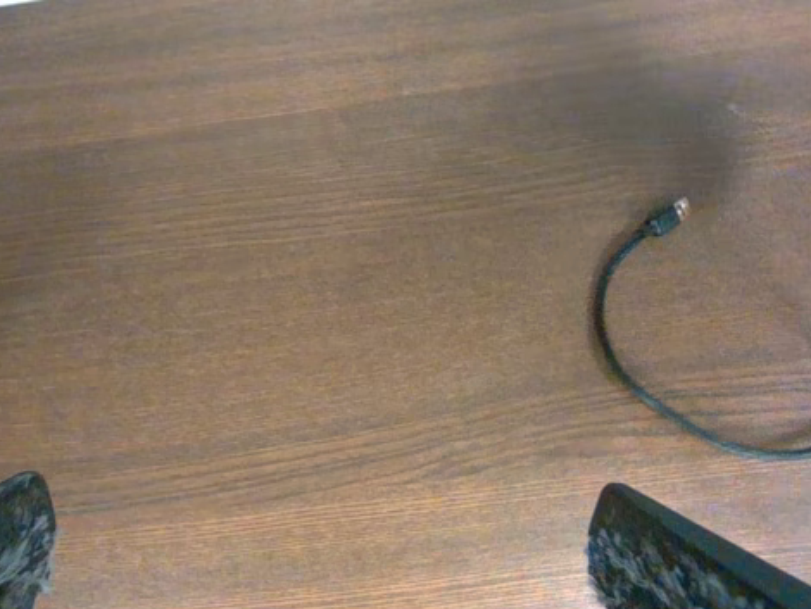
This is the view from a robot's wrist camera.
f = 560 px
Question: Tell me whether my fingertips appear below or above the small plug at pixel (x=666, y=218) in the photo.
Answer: Below.

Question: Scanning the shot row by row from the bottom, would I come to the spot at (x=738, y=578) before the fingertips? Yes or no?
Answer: Yes.

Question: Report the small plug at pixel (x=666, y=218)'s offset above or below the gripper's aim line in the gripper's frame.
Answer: 3.6 cm down.

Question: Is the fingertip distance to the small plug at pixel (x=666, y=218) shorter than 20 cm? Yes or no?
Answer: No.

